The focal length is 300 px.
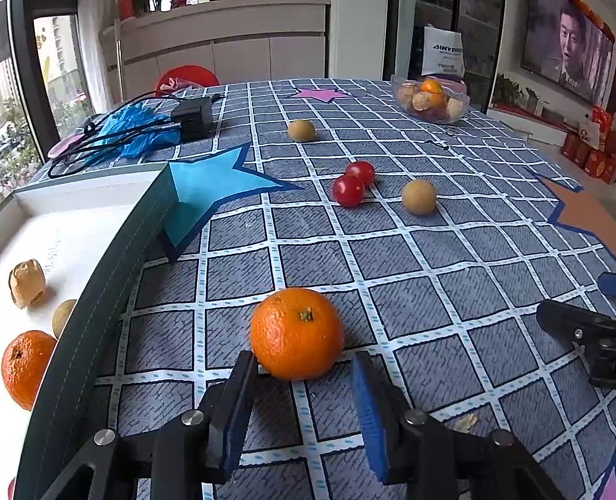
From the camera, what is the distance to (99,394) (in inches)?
4.09

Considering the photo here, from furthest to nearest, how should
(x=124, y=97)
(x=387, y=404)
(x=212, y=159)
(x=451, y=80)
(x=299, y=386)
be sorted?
1. (x=451, y=80)
2. (x=124, y=97)
3. (x=212, y=159)
4. (x=299, y=386)
5. (x=387, y=404)

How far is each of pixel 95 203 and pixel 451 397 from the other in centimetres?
28.8

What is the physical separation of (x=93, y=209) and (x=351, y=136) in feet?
0.872

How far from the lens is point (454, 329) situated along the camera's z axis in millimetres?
135

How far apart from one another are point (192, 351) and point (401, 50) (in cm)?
168.8

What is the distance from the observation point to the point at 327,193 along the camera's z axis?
0.736 feet

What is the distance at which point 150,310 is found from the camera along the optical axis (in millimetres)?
141

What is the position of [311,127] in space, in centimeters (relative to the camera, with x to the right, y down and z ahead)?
(0.4, -12.5, 29.1)

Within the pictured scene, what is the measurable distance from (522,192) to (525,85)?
2.793 m

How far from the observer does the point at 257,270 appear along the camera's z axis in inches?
6.44

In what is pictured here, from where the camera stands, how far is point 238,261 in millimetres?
169

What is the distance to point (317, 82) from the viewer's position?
543 millimetres

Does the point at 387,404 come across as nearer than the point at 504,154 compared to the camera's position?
Yes

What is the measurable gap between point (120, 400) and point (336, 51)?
1573 mm

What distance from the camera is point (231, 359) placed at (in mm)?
123

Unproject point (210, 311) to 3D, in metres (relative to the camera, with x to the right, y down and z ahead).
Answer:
(-0.049, 0.030, 0.143)

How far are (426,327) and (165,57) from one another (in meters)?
1.600

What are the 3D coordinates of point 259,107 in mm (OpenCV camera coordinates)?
(-69, -207, 399)

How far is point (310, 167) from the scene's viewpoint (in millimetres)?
251

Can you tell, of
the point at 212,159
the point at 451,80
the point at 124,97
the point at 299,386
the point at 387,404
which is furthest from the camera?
the point at 451,80

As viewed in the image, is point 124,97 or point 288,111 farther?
point 124,97

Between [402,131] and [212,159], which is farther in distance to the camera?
[402,131]
